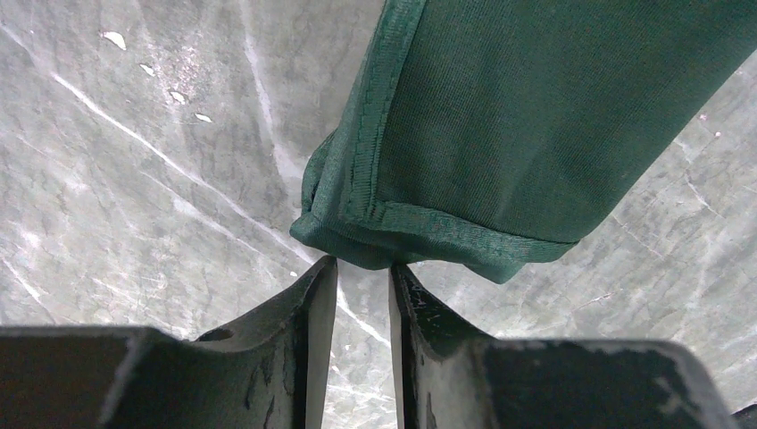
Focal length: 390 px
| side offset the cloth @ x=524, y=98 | Right 4 cm |
